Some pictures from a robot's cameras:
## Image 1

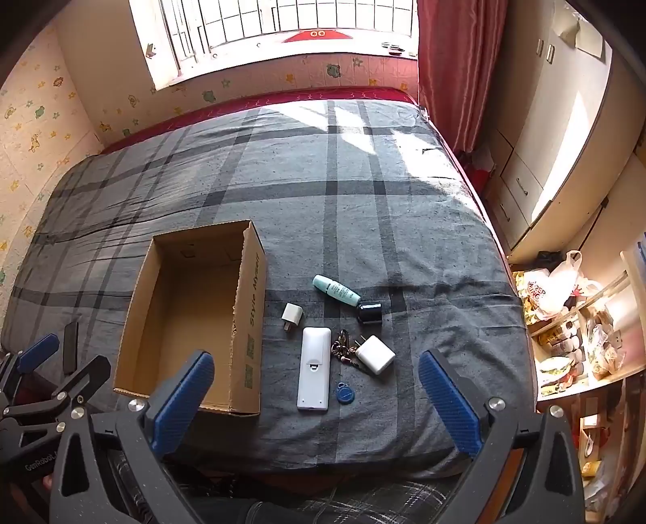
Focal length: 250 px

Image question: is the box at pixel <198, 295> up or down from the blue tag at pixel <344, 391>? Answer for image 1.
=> up
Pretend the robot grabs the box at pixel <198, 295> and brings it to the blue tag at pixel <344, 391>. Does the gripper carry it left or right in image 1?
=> right
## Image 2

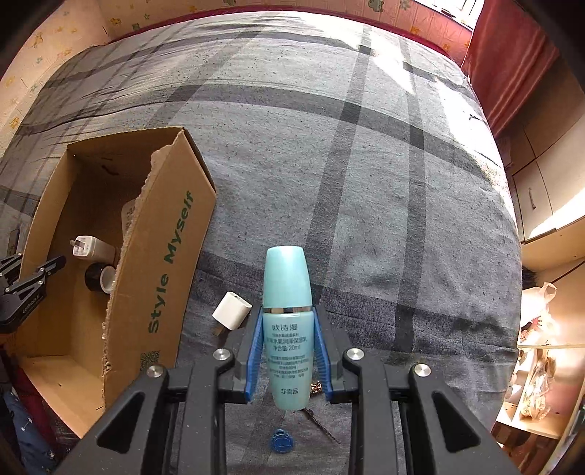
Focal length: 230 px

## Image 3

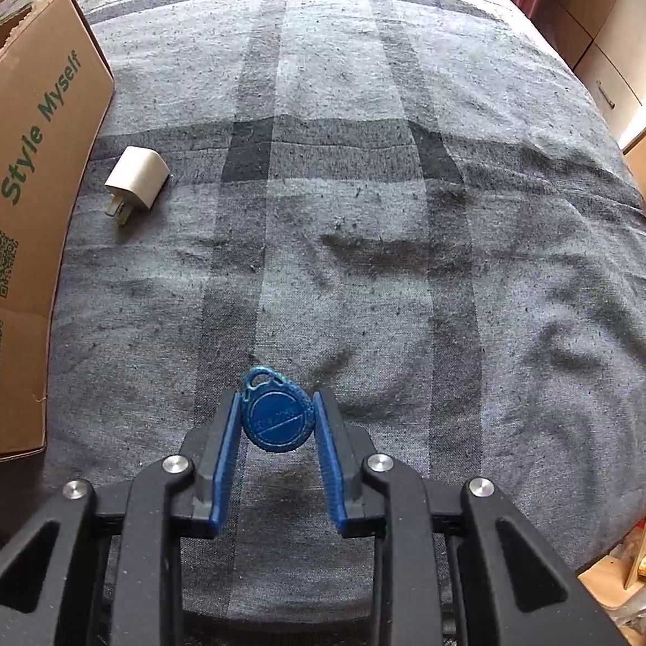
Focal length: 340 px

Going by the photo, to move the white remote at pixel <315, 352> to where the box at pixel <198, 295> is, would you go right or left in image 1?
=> left
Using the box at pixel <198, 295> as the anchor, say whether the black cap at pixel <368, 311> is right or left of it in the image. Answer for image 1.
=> right
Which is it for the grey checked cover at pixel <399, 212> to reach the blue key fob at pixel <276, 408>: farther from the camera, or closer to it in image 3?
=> closer
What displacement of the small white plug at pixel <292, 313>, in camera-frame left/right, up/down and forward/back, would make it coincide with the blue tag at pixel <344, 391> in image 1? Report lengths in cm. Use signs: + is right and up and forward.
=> [8.1, -11.5, -5.4]
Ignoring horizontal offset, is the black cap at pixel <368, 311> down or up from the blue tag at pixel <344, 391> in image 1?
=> up
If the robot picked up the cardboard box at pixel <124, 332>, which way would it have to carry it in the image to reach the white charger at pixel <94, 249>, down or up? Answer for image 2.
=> up
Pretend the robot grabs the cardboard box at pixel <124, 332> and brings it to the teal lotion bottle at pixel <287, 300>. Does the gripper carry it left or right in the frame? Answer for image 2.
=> right
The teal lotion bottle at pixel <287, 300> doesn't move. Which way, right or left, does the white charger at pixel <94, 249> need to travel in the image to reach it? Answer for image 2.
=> right
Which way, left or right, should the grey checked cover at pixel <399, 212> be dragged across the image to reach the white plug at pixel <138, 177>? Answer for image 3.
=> left
